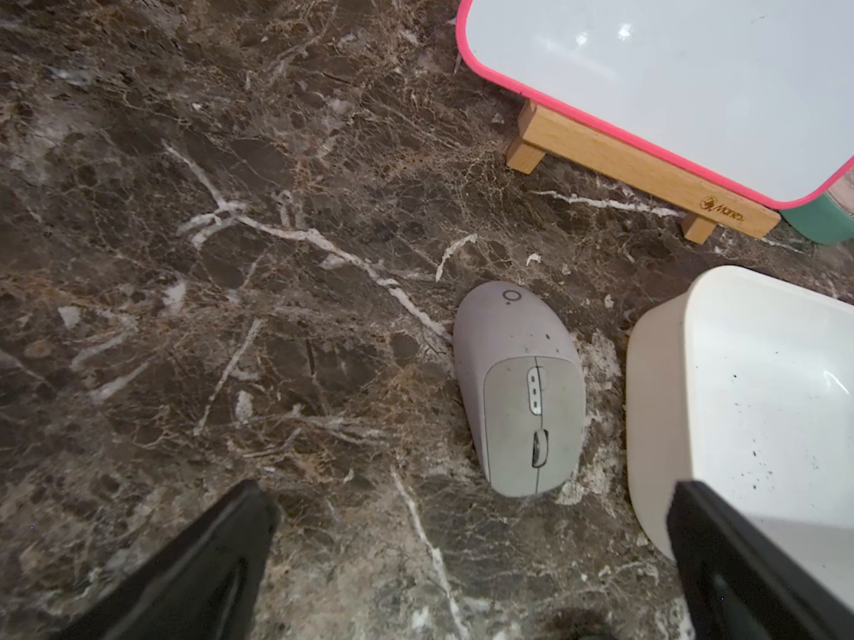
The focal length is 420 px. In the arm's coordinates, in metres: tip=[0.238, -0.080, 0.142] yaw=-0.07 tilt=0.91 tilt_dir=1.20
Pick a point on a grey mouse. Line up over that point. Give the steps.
Grey mouse: at (520, 377)
Going straight down, the gripper lands at: (374, 472)
Error right in the image ≈ 0.061 m
Error up in the image ≈ 0.040 m
Image right, in the arm's axes = (cos(yaw), sin(yaw)) = (cos(-0.07), sin(-0.07)) = (0.998, -0.070)
Image up, in the arm's axes = (-sin(yaw), cos(yaw)) = (0.070, 0.998)
Move = error right · image right + error up · image up = 0.061 · (0.998, -0.070) + 0.040 · (0.070, 0.998) = (0.064, 0.036) m
Goal = tip + move = (0.238, -0.080) + (0.064, 0.036) = (0.302, -0.044) m
Distance to move = √(0.064² + 0.036²) = 0.073 m
Lined up before the move (within 0.02 m)? 0.073 ≥ 0.02, so no
